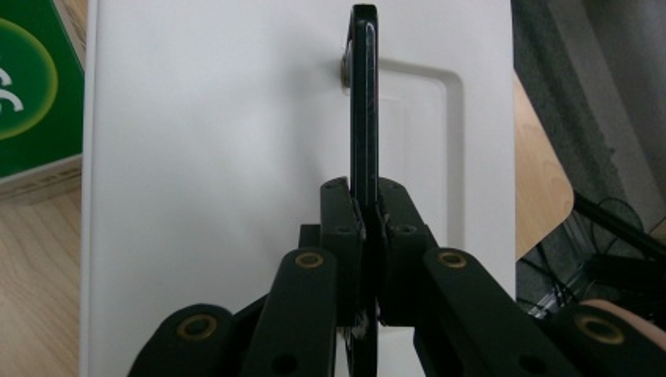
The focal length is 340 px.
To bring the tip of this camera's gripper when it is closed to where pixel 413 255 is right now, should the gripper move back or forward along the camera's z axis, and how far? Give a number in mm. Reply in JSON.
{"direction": "back", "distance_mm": 37}

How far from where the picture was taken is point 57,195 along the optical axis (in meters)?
0.21

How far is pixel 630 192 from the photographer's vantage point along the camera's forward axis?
1.32m

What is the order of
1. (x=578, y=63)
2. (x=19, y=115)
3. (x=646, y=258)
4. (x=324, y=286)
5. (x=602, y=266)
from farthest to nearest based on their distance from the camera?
(x=578, y=63), (x=602, y=266), (x=646, y=258), (x=19, y=115), (x=324, y=286)

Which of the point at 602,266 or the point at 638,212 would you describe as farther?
the point at 638,212

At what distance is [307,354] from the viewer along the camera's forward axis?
4.9cm

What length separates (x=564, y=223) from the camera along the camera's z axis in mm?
1181

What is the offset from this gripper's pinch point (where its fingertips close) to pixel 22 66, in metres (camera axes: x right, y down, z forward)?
(-0.143, -0.059, 0.034)

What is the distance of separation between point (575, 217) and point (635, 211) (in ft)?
1.14

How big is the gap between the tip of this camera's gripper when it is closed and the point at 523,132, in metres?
0.28

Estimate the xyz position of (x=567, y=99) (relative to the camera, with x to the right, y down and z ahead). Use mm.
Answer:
(850, -319, 1223)

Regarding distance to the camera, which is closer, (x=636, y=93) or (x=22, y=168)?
(x=22, y=168)

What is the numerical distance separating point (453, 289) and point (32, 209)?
252mm

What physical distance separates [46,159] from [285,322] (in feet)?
0.51

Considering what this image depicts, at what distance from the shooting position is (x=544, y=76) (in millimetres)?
1190

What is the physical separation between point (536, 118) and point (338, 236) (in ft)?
1.09

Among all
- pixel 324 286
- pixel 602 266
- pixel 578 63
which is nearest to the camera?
pixel 324 286

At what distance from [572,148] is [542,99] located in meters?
0.21

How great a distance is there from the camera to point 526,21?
1.17 meters

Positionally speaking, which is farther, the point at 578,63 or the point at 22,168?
the point at 578,63

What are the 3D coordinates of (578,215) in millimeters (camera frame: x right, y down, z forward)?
(875, 99, 1203)

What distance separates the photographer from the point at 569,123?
4.009ft

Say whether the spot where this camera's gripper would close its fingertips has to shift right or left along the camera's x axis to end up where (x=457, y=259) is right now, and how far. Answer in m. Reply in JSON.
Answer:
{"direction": "right", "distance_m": 0.018}

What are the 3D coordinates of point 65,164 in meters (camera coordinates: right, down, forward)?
(-0.120, -0.011, 0.152)

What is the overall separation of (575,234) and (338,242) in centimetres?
141.9

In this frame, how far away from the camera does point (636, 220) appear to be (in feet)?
4.34

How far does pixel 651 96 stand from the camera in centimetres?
137.0
